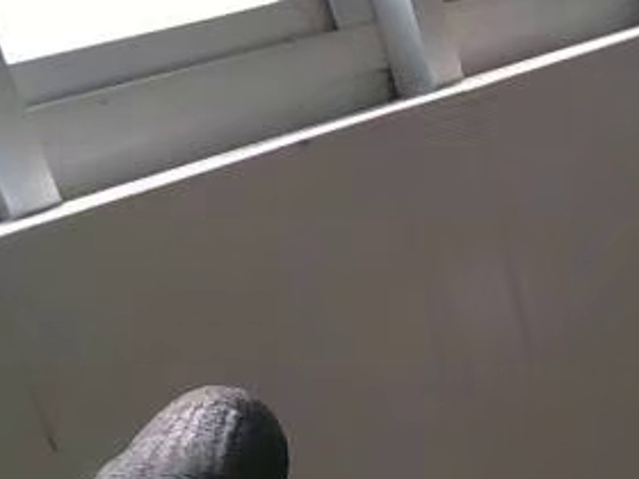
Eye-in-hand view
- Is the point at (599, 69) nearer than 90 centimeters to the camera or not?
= yes
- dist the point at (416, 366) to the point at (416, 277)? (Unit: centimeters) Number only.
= 4
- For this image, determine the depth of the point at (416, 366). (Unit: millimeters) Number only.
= 373
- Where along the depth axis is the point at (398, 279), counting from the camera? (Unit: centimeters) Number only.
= 37
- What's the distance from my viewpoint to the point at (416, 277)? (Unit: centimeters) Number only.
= 37
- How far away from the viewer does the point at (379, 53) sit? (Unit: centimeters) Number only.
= 46
